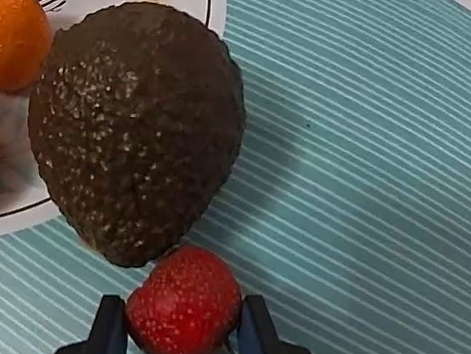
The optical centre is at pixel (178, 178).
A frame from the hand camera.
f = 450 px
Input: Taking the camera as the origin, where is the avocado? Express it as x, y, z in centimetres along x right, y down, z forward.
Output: (-1.0, -2.0, 9.9)
